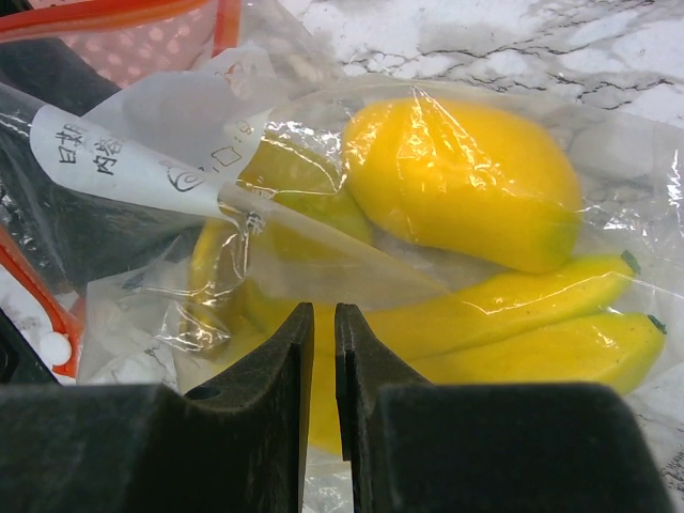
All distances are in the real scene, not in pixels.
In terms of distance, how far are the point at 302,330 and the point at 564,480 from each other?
88 millimetres

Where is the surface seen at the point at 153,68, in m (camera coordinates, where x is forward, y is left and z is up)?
(0.310, 0.142, 0.141)

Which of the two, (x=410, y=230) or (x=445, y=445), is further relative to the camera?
(x=410, y=230)

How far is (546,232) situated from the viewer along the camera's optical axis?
160 mm

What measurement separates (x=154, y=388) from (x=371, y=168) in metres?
0.156

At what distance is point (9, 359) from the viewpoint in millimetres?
378

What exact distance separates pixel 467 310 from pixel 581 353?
45mm

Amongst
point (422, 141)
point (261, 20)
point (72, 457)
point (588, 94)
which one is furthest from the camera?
point (261, 20)

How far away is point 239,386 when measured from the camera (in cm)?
7.6

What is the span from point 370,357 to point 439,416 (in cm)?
6.2

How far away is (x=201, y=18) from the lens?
313 mm

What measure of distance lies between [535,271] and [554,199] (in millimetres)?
32

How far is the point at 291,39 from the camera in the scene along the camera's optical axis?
29.3 cm

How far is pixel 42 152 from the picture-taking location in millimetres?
138

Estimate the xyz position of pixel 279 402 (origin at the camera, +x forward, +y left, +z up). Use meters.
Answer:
(0.065, 0.010, -0.022)

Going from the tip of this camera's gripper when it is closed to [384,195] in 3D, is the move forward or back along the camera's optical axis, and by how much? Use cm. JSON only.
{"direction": "forward", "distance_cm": 3.3}

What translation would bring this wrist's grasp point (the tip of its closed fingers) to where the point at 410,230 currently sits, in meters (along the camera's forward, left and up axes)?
(0.038, -0.037, 0.031)

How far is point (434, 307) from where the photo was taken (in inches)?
7.27

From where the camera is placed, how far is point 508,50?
0.730ft

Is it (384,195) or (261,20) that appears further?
(261,20)

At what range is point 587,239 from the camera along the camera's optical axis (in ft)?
0.611

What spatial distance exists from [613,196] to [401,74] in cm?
13.4

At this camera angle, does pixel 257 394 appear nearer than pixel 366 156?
Yes

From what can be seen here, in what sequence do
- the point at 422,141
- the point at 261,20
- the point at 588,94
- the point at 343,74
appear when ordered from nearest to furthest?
the point at 422,141, the point at 588,94, the point at 343,74, the point at 261,20

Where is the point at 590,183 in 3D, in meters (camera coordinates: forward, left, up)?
(0.195, -0.115, 0.035)

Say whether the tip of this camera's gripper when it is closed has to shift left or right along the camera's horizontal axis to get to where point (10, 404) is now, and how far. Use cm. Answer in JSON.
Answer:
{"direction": "left", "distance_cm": 2.0}

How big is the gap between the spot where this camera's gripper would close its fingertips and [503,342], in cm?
7.6
